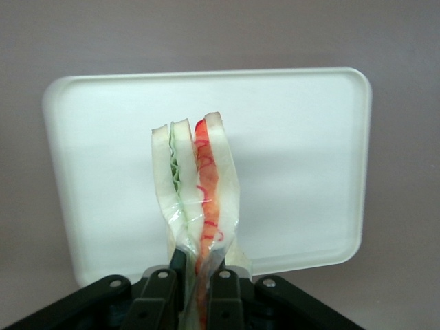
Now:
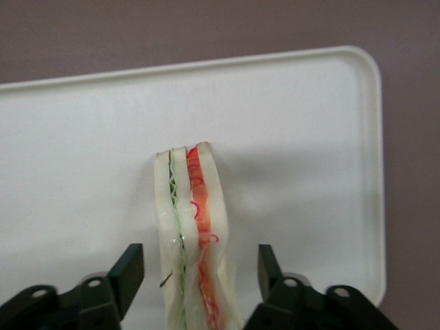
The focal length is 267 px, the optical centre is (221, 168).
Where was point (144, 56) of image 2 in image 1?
[215, 63]
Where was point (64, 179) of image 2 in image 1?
[150, 145]
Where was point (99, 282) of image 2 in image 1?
on the gripper
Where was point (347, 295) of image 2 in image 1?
on the gripper
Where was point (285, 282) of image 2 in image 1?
on the gripper
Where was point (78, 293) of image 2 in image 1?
on the gripper
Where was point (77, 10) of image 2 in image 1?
[173, 27]
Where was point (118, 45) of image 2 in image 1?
[198, 54]
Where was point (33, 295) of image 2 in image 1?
on the gripper
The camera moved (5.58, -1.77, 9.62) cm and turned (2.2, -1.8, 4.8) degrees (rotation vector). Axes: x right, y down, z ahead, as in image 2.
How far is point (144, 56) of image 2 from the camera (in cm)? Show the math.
Same point in image 1: (215, 63)
Lens distortion: small
With the camera's turn undone = (215, 63) rotated by (-2.2, 1.8, -4.8) degrees = (215, 75)
Shift in x = 215 - 144 = 71 px
Pixels from centre = 215 - 221 = -6 px
Depth = (focal length · move right - pixels from centre · move ahead) / shift = (267 · 5.58 - (-6) · 9.62) / 71 = (1489.86 - (-57.72)) / 71 = 1547.58 / 71 = 21.8 cm
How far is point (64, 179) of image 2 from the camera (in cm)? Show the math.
Same point in image 1: (150, 145)
Lens distortion: small
With the camera's turn undone = (150, 145) rotated by (-2.2, 1.8, -4.8) degrees = (158, 161)
Shift in x = 158 - 64 = 94 px
Pixels from centre = 158 - 221 = -63 px
Depth = (focal length · move right - pixels from centre · move ahead) / shift = (267 · 5.58 - (-63) · 9.62) / 94 = (1489.86 - (-606.06)) / 94 = 2095.92 / 94 = 22.3 cm
